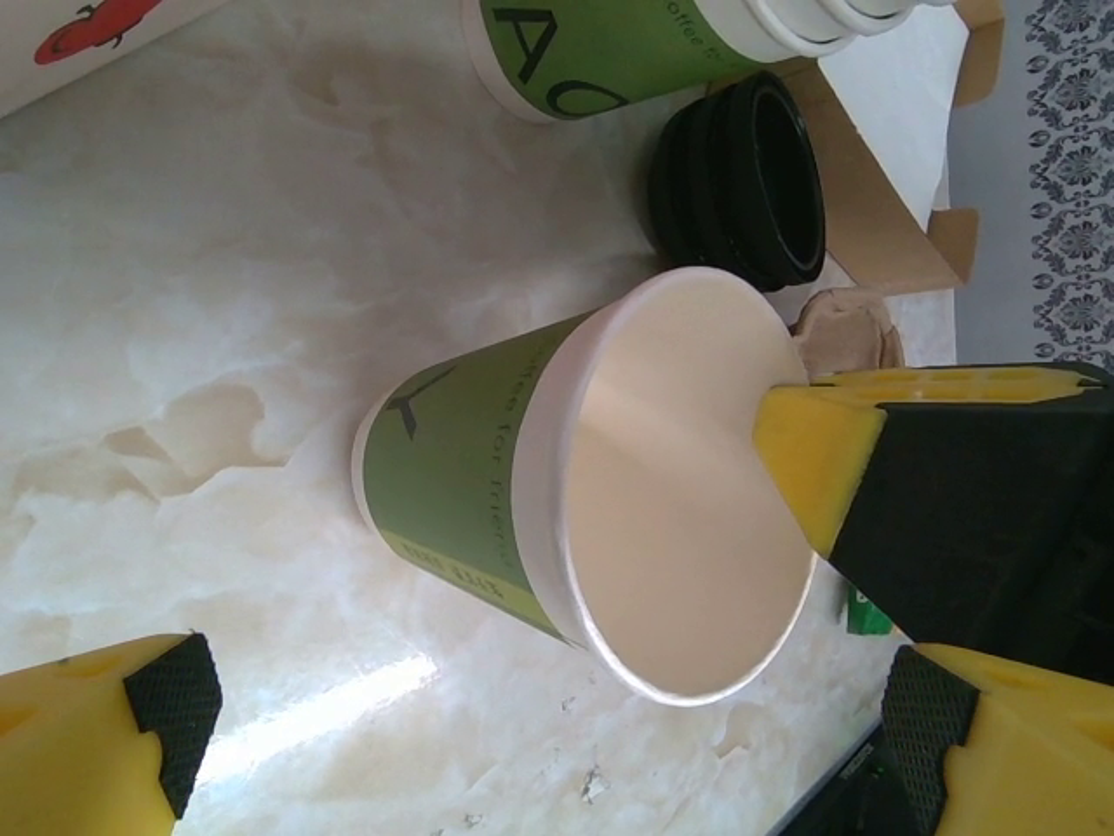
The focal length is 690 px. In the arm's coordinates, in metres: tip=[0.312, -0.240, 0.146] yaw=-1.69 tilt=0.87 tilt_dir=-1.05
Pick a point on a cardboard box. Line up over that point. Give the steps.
Cardboard box: pixel (56, 42)
Going straight down, the gripper lands at: (224, 551)
Error right in the image ≈ -0.045 m
Error up in the image ≈ 0.113 m
Image right, in the arm's axes = (cos(yaw), sin(yaw)) = (cos(-1.69), sin(-1.69)) = (-0.119, -0.993)
Image up, in the arm's axes = (-sin(yaw), cos(yaw)) = (0.993, -0.119)
Move = error right × image right + error up × image up = -0.045 × (-0.119, -0.993) + 0.113 × (0.993, -0.119) = (0.118, 0.031) m
New position = tip + move = (0.312, -0.240) + (0.118, 0.031) = (0.430, -0.209) m
Length of the move = √(0.118² + 0.031²) = 0.122 m
Lined up already (within 0.02 m)? 0.122 ≥ 0.02, so no
